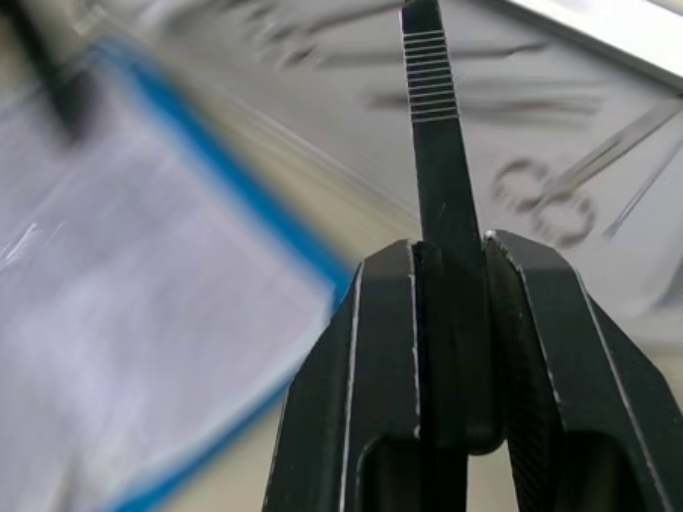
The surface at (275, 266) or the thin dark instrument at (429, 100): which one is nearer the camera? The thin dark instrument at (429, 100) sits closer.
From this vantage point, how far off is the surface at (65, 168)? The surface at (65, 168) sits about 24.0 centimetres away.
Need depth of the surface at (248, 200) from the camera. 23.2 centimetres or so.
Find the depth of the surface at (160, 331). The surface at (160, 331) sits about 19.8 centimetres away.
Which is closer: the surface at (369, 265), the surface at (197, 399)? The surface at (369, 265) is the nearer one.
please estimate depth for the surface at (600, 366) Close to 6.2 centimetres.
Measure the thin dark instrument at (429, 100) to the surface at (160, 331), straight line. About 12.6 centimetres.
